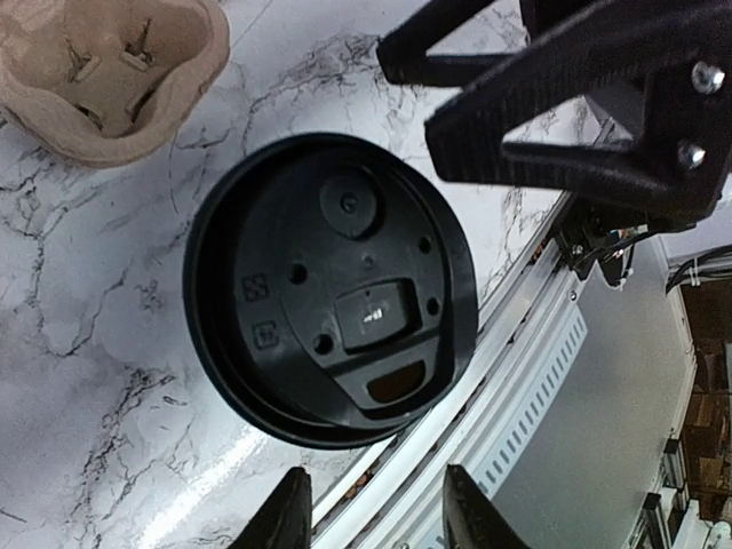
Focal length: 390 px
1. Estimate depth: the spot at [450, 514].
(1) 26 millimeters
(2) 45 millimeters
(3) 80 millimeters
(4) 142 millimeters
3
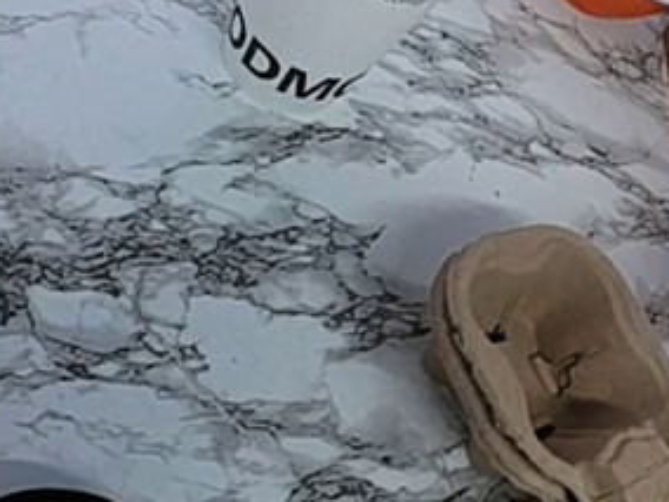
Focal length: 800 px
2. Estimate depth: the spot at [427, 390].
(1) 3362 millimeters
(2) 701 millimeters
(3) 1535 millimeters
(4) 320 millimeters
4
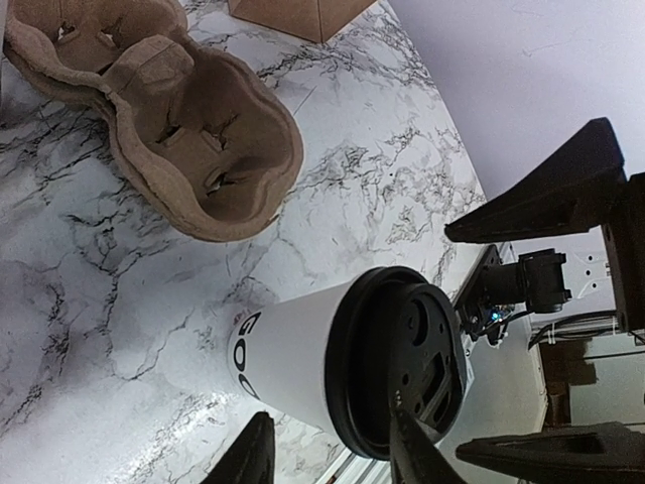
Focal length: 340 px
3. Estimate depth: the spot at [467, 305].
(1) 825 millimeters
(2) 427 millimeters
2
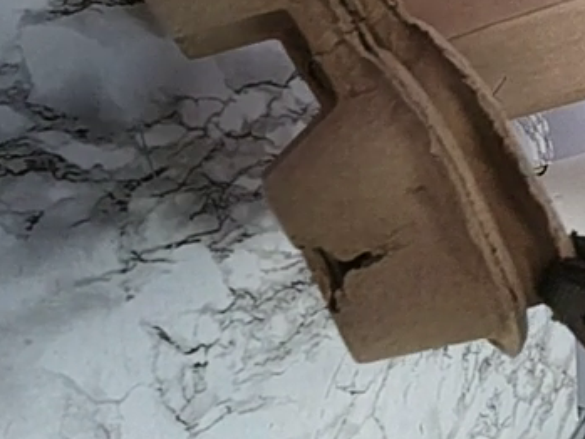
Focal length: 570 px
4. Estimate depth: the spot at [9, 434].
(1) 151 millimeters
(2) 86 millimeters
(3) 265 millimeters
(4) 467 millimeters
1
